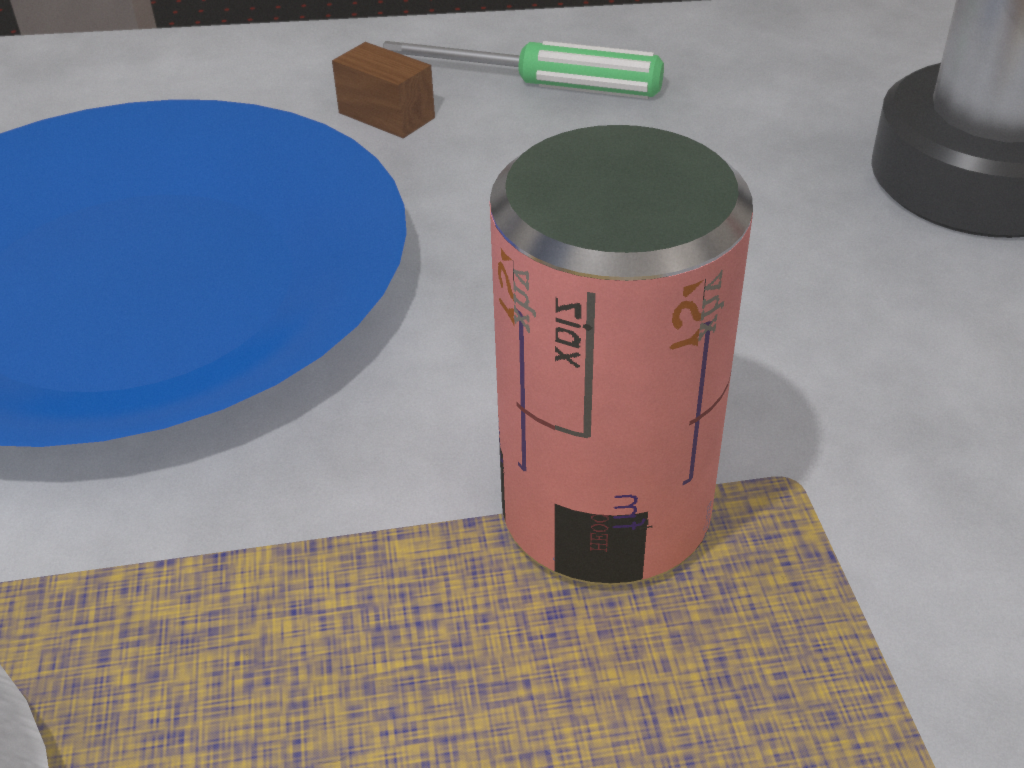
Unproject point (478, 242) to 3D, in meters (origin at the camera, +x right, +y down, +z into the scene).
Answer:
(-0.014, -0.058, 0.491)

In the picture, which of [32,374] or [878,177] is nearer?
[32,374]

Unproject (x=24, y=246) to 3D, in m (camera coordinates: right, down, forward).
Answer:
(-0.200, -0.056, 0.489)

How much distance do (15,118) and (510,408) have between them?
36.9 cm

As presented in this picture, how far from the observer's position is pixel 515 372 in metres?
0.316

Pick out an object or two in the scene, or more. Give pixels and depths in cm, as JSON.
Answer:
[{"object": "screwdriver", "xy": [564, 66], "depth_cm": 57.1}, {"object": "plate", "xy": [178, 261], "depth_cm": 47.9}]

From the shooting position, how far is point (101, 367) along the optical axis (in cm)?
43.2

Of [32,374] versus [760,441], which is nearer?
[760,441]

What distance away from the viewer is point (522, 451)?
33.3 cm

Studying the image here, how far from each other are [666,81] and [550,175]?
0.310 metres

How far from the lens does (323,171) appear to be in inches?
19.82

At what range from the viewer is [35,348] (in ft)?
1.446

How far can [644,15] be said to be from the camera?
643 mm

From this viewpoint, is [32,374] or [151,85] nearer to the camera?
[32,374]

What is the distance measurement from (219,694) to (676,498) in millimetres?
139

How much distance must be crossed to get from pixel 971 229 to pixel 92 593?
358mm

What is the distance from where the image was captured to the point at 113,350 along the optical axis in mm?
439

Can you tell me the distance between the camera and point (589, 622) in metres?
0.348
